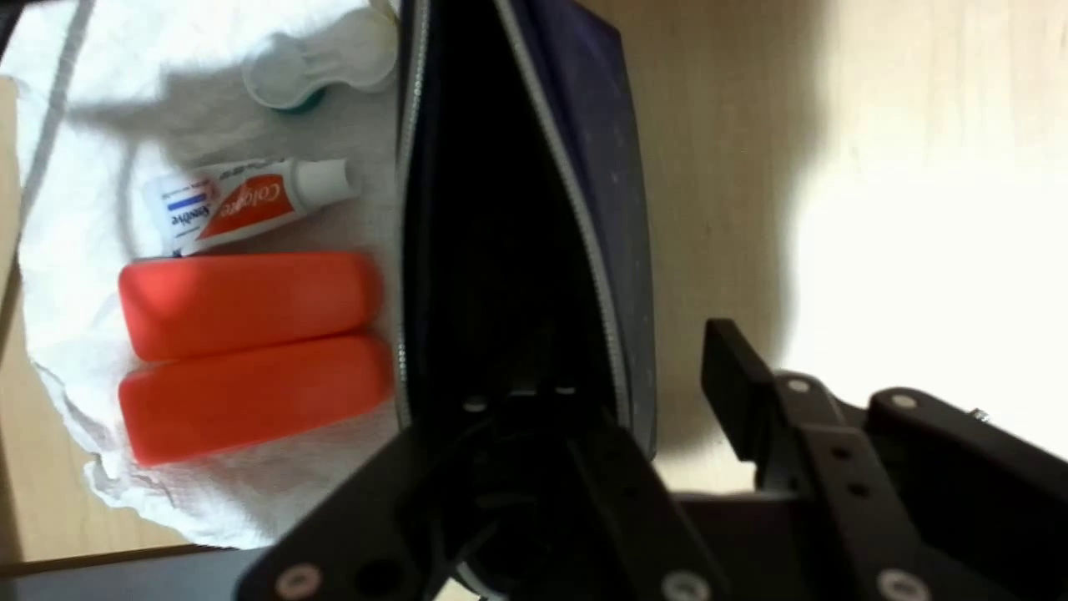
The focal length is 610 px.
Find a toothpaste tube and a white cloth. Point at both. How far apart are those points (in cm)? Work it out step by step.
Toothpaste tube: pixel (251, 201), depth: about 24.9 cm
White cloth: pixel (92, 334), depth: about 26.9 cm
Gap in the image plane: about 9.6 cm
Depth gap = 26.9 - 24.9 = 2.0 cm
Straight-line distance = sqrt(gap in the image plane^2 + depth gap^2) = sqrt(9.6^2 + 2.0^2) = 9.8 cm
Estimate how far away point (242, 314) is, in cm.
24.5
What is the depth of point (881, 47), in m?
0.234
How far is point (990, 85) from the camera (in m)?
0.230
